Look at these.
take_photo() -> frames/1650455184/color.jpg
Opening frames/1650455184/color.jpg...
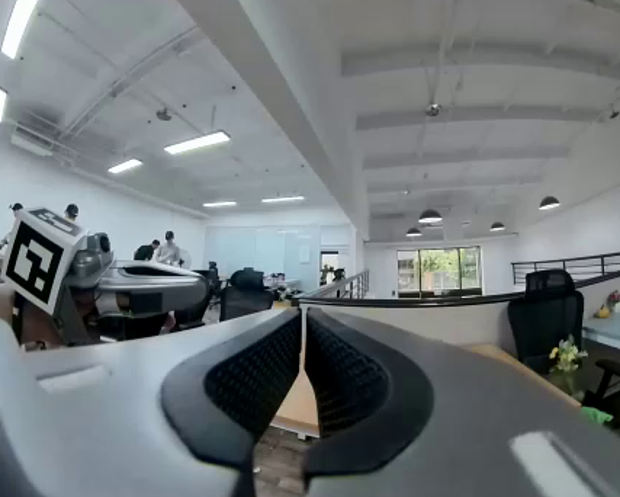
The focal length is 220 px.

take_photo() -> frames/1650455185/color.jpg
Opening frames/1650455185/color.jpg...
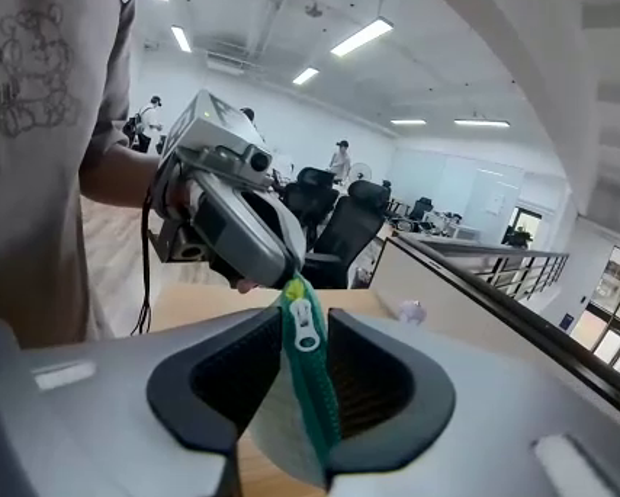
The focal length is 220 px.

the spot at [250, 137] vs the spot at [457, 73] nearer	The spot at [250, 137]
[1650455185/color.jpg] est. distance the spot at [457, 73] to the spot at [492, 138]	1.88m
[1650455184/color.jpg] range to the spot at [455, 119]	3.05m
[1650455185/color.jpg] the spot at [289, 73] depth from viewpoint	4.69m
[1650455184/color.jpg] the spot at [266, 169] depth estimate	5.67m
